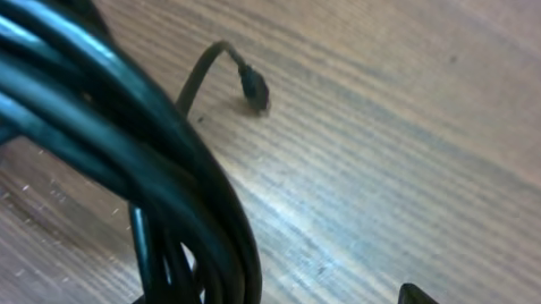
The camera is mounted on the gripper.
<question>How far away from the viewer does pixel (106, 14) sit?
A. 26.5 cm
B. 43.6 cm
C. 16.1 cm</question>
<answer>A</answer>
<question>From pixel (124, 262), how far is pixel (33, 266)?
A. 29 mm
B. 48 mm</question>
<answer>B</answer>
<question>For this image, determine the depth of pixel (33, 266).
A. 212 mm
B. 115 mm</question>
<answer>A</answer>
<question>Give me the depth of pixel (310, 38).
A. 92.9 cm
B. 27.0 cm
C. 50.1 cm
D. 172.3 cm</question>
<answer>B</answer>
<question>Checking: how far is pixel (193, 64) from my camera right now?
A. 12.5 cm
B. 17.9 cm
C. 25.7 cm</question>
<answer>C</answer>
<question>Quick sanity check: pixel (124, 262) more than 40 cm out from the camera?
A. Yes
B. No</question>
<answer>B</answer>
